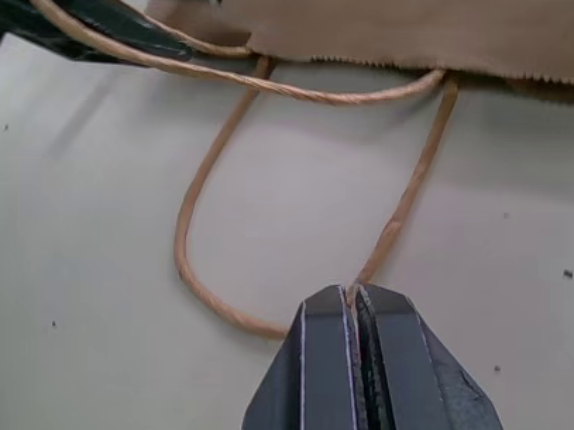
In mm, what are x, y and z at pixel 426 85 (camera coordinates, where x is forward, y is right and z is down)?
(169, 42, -39)

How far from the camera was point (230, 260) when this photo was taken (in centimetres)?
16.9

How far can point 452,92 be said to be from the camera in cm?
16.8

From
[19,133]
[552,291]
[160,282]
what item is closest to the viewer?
[552,291]

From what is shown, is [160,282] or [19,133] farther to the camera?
[19,133]

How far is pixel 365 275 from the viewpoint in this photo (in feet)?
0.486

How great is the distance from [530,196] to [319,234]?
0.058m

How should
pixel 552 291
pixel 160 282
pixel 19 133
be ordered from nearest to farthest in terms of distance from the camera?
pixel 552 291
pixel 160 282
pixel 19 133

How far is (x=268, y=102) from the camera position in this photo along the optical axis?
0.197 meters

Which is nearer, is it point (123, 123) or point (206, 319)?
point (206, 319)

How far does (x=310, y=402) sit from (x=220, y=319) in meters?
0.098

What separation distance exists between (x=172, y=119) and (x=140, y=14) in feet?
0.137

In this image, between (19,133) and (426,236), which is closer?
(426,236)

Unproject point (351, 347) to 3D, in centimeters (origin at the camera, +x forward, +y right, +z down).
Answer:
(7.3, 0.9, 1.8)

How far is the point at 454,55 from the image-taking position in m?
0.166

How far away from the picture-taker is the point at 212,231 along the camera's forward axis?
17.8cm

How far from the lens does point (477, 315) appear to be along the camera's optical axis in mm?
131

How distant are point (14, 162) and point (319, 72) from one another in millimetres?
136

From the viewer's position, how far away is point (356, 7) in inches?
7.43

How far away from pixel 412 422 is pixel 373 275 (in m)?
0.087

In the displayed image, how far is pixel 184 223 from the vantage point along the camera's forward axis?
18.3 cm

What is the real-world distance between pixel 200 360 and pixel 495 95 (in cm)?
11.4

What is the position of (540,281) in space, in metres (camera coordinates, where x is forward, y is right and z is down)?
(0.129, 0.061, 0.016)
